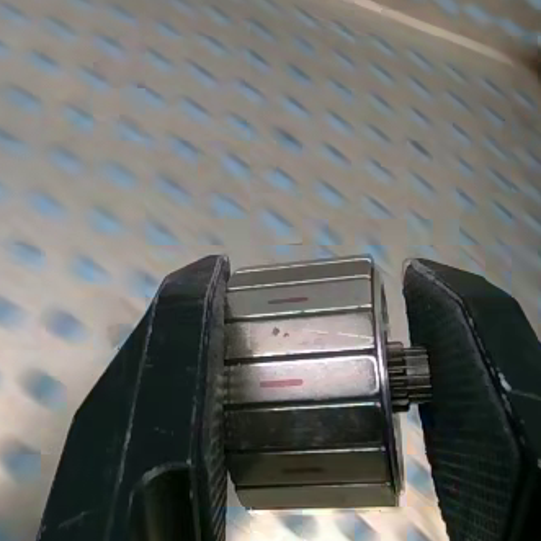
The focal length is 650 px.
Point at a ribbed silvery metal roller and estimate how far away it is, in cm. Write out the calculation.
Location: (321, 381)
Opposite edges: (326, 260), (326, 507)
Size in pixels = 507 − 260 = 247 px
True size ≈ 3.4 cm
Depth = focal length × true size / size in pixels = 650 × 3.4 / 247 = 8.9 cm
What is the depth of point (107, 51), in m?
0.184
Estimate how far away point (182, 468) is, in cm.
5.8
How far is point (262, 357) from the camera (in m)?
0.086
